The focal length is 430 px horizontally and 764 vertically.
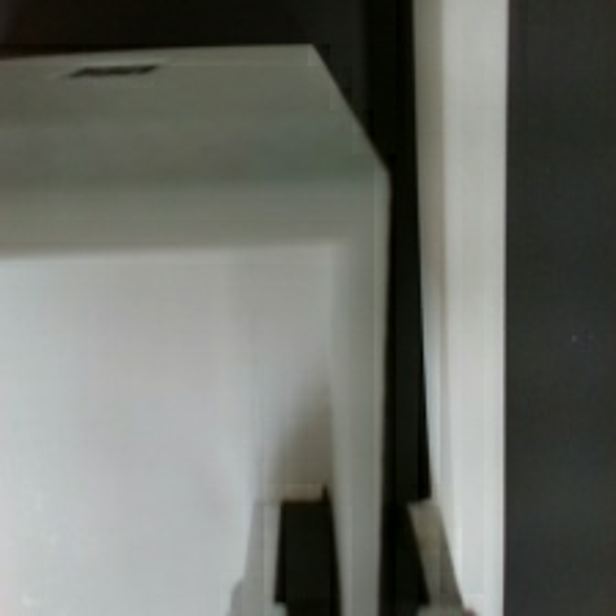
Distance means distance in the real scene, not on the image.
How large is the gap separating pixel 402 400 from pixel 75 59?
141mm

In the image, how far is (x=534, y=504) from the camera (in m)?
0.205

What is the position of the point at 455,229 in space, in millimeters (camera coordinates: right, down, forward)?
(48, -14, 145)

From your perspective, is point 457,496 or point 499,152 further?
point 457,496

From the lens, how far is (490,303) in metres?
0.151

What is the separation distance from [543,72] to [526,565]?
13.1 centimetres

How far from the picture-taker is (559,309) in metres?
0.186

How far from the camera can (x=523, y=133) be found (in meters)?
0.170

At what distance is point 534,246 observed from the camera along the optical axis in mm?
179

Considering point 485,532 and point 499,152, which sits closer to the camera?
point 499,152

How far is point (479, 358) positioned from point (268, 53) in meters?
0.097

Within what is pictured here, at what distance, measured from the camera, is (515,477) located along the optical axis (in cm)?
20.1

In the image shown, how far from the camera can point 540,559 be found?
212 millimetres

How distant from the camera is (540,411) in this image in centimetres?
19.6

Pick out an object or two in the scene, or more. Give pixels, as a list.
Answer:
- shell (166,331)

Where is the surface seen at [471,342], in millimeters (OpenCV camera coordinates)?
(56, 8, 154)
